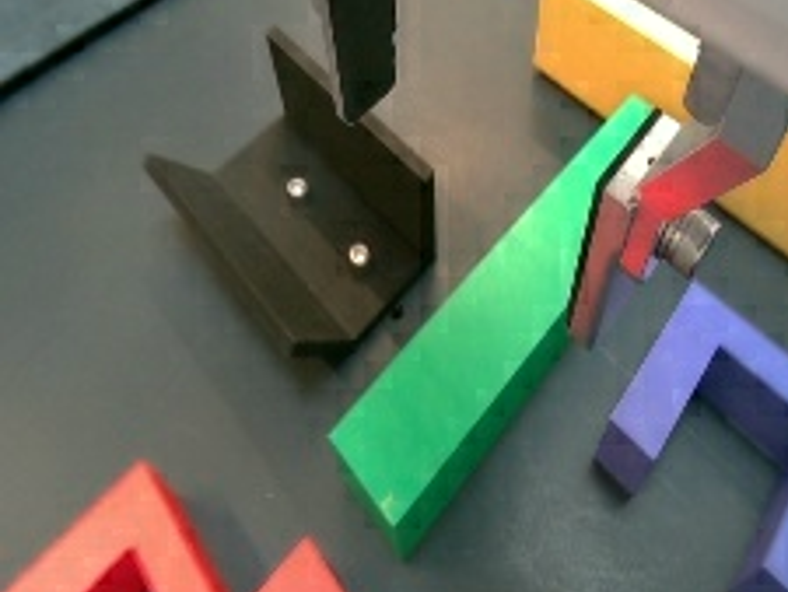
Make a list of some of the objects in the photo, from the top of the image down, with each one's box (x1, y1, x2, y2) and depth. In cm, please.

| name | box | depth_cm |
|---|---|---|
| black metal bracket | [147, 28, 434, 357] | 28.6 |
| green rectangular block | [329, 98, 655, 557] | 20.4 |

